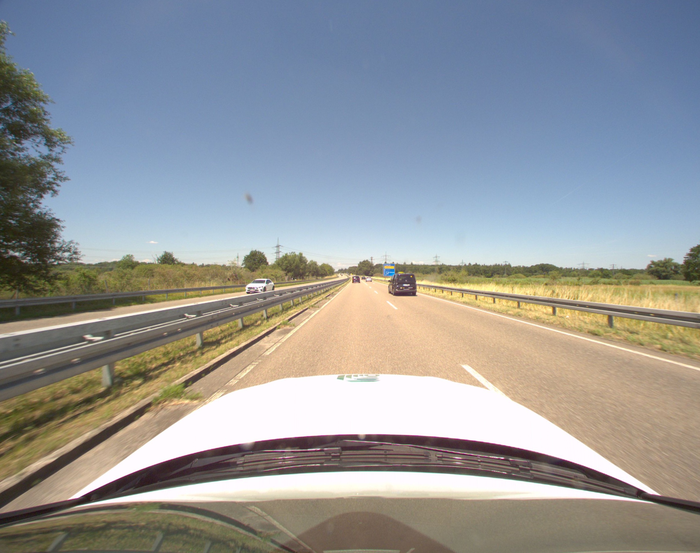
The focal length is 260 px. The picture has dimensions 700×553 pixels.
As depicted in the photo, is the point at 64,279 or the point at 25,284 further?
the point at 64,279

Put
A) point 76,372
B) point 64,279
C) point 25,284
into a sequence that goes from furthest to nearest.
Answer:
1. point 64,279
2. point 25,284
3. point 76,372

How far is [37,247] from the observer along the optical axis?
12.7 meters

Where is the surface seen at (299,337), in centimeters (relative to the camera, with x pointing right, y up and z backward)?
(-140, -154, -654)

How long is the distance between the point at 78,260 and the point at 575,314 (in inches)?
930

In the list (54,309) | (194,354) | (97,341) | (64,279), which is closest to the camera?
(97,341)

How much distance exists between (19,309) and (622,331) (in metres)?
20.3

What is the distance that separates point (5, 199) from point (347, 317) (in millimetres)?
14810

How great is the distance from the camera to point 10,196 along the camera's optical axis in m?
10.9

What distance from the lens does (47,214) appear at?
14.3 metres

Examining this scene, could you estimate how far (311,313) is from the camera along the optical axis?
10.9 meters

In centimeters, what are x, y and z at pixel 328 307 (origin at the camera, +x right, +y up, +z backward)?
(-128, -157, -1267)

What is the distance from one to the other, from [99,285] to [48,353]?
32979mm

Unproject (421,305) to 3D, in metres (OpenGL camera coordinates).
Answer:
(3.39, -1.53, -13.33)

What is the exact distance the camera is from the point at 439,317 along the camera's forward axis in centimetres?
960

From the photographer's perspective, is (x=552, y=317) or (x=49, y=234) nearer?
(x=552, y=317)

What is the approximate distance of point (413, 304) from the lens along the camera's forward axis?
13.5m

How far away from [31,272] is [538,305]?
78.4ft

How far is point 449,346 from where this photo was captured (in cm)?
566

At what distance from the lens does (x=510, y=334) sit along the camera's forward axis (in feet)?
21.6

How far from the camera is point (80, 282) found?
24536 mm

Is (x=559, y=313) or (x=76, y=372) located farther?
(x=559, y=313)

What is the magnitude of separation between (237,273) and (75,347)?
5546cm
